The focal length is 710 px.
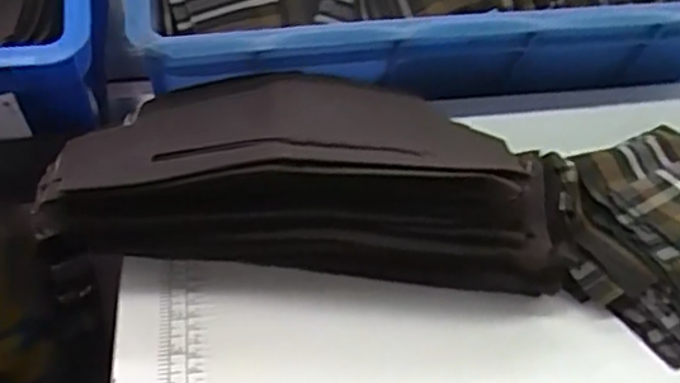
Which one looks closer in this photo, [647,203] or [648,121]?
[647,203]

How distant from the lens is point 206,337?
0.387m

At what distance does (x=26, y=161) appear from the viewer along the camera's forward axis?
22.76 inches

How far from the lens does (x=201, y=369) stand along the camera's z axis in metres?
0.371

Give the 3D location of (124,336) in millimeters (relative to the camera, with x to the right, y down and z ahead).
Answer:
(-119, 80, 388)

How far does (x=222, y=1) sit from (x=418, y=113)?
0.204 meters

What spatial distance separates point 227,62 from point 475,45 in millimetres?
198

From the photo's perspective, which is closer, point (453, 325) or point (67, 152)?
point (453, 325)

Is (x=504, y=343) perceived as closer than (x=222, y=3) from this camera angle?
Yes

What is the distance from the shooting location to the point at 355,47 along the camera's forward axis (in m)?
0.551

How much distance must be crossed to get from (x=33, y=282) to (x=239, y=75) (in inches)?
17.84

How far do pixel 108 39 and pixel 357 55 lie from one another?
29.8 cm

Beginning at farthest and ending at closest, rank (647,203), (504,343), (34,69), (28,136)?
1. (28,136)
2. (34,69)
3. (647,203)
4. (504,343)

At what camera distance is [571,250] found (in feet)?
1.345

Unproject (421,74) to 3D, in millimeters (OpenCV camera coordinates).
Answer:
(70, -100, 609)

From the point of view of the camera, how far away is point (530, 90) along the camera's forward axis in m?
0.632

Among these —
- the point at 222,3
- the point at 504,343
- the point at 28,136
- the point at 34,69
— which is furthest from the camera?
the point at 222,3

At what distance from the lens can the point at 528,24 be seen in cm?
56.7

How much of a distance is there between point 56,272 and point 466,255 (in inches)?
23.72

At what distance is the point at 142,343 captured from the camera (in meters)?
0.385

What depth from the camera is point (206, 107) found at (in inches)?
20.25

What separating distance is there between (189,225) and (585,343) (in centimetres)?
22.6

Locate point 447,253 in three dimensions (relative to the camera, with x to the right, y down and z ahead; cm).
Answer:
(5.8, 3.4, 39.0)
